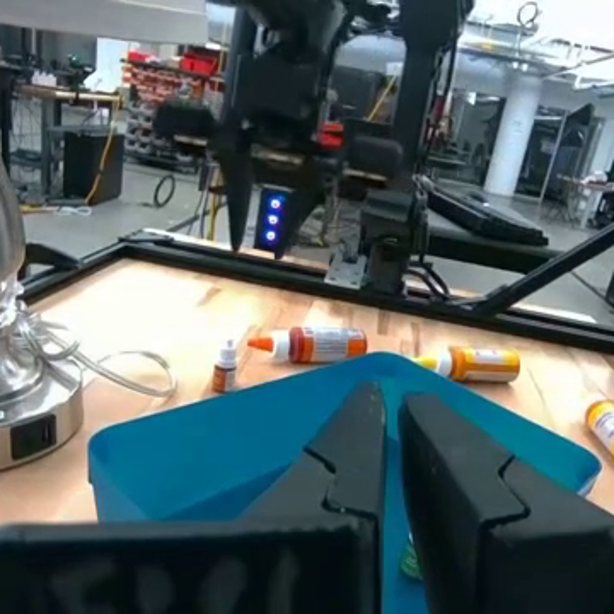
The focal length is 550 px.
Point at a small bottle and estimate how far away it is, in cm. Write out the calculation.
Location: (302, 347)
Edges: (248, 345), (367, 345)
Apparent size = 367 - 248 = 119 px
Physical size ~ 13.3 cm
Depth = focal length * physical size / apparent size = 550 * 13.3 / 119 = 61.5 cm
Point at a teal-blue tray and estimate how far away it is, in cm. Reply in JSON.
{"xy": [185, 461], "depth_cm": 33.4}
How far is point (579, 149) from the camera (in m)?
4.409
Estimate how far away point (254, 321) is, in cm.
71.7
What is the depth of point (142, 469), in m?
0.317
